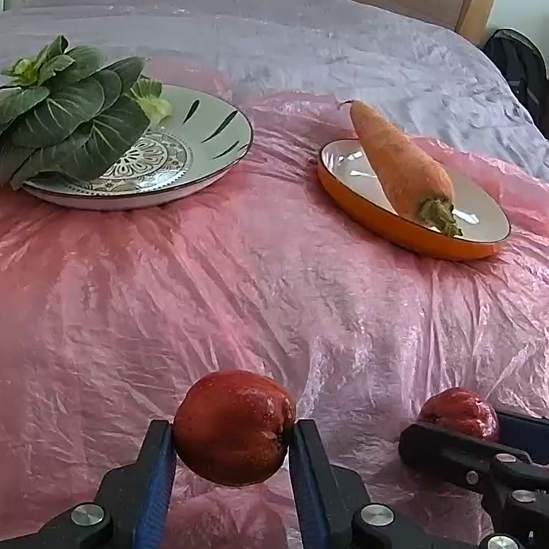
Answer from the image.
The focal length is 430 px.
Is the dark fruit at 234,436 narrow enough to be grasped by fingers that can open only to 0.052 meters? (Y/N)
Y
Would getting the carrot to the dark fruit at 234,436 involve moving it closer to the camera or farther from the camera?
closer
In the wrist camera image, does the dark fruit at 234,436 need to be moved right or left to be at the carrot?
right
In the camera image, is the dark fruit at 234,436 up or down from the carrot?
down
